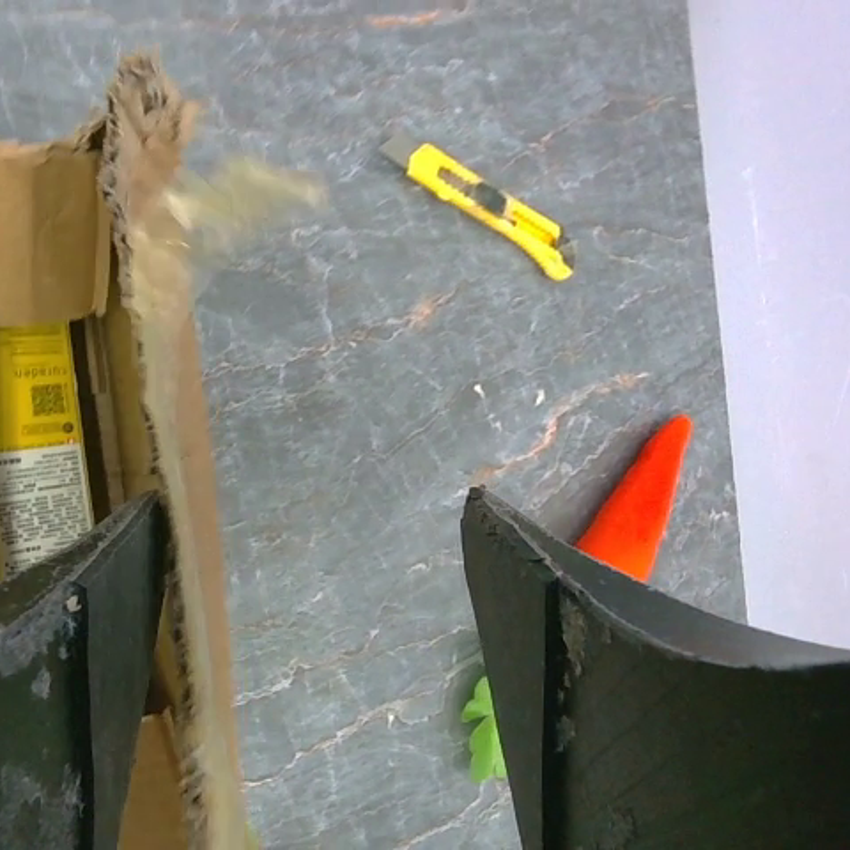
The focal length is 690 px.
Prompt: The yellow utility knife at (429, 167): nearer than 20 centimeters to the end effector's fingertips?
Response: No

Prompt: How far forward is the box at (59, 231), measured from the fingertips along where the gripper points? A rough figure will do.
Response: 8 centimeters

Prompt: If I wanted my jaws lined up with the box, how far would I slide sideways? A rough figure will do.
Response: Left 7 centimeters

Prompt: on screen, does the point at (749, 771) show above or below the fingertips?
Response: Below

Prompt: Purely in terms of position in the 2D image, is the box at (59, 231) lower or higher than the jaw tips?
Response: Higher

